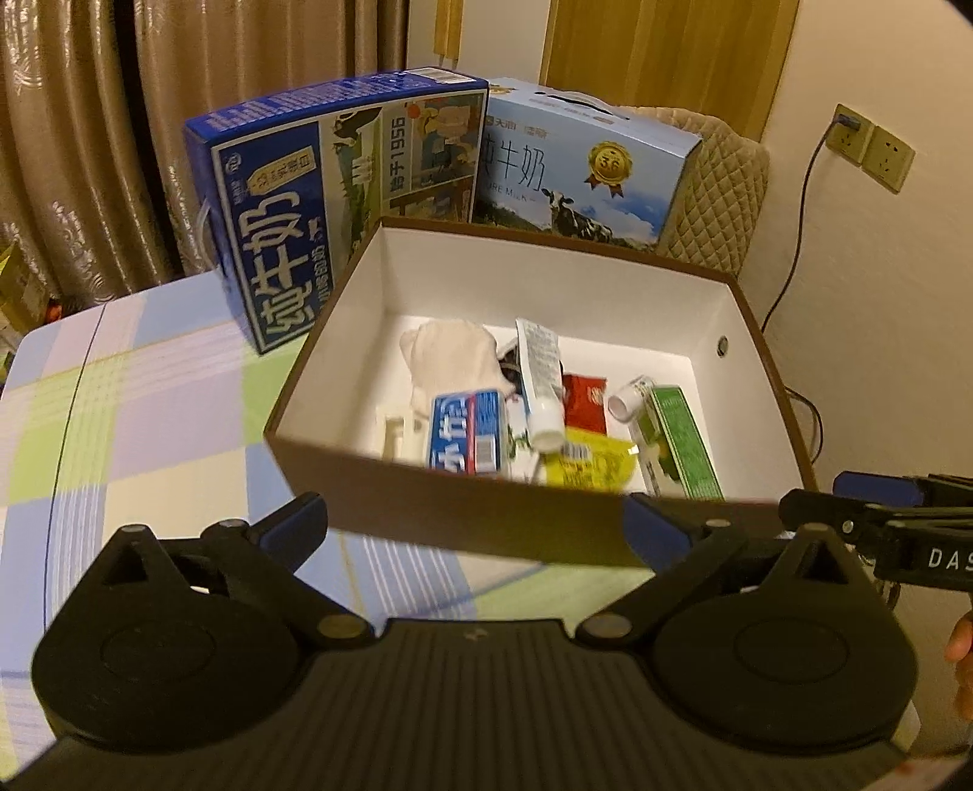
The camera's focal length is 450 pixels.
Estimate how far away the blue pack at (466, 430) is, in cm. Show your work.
Physical span ≈ 5.2 cm
Edge pixels: (430, 428), (503, 433)
Span in pixels = √((503 - 430)² + (433 - 428)²) = 73 px
Distance from the camera = focal length × physical span / span in pixels = 450 × 5.2 / 73 = 32.1 cm
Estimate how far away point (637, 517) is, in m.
0.12
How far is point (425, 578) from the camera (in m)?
0.30
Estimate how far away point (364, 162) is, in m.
0.35
